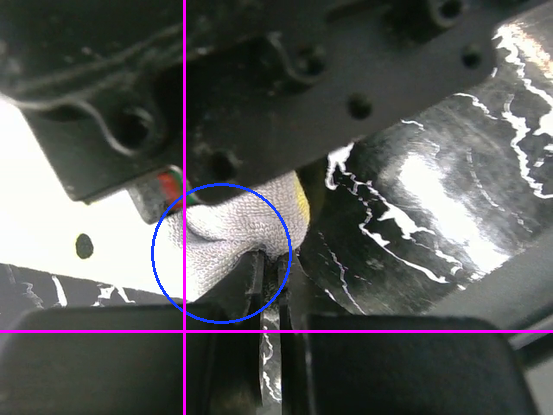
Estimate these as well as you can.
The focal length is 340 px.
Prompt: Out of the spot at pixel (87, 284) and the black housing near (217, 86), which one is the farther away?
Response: spot at pixel (87, 284)

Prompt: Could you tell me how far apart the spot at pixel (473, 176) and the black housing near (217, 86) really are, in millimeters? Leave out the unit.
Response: 128

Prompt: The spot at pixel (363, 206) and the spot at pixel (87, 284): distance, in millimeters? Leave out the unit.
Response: 160

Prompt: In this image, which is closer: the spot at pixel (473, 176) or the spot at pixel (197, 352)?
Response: spot at pixel (197, 352)

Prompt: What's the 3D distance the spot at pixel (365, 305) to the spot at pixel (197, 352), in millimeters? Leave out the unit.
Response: 124

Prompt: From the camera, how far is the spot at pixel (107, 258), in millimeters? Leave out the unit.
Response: 176

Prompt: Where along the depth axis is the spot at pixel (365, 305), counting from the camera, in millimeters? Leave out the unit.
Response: 156

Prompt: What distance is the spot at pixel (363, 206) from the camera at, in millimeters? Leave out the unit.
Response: 147

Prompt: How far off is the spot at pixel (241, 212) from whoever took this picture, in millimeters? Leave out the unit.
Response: 119

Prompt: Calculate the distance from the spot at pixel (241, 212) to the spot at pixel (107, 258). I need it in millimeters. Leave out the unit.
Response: 99

